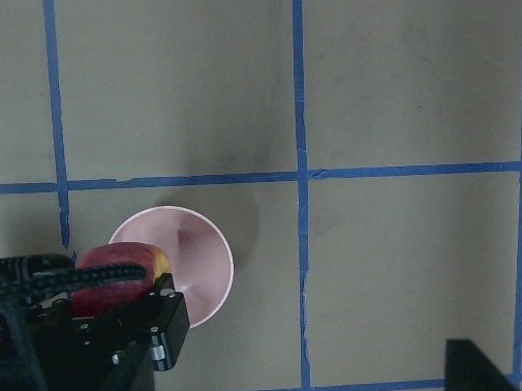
To grasp the apple near (91, 302), the jaws have to slide left.
Projected onto the approach axis, the distance from the fingertips to the apple near (91, 302) comes to 15.3 centimeters.
